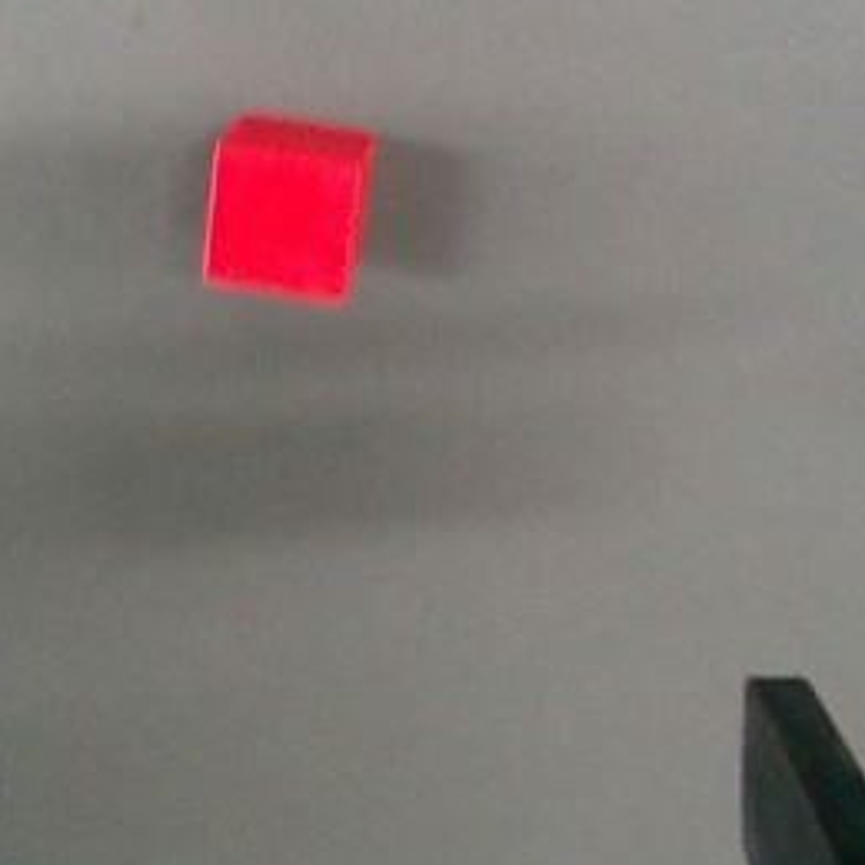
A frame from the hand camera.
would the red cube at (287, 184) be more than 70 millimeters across no
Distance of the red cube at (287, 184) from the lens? 310 millimeters
